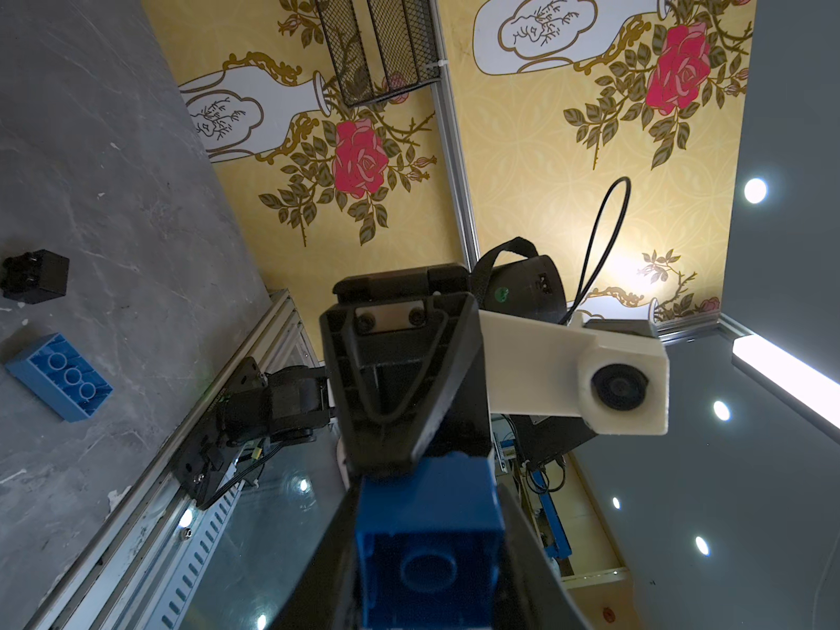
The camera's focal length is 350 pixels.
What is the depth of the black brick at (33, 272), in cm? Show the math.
Physical size ≈ 4.0 cm
Opposite edges: (33, 251), (33, 304)
Apparent size = 304 − 251 = 53 px
Depth = focal length × physical size / apparent size = 350 × 4.0 / 53 = 26.4 cm
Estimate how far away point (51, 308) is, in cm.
30.2
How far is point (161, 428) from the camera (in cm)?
38.4
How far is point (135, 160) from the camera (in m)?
0.426
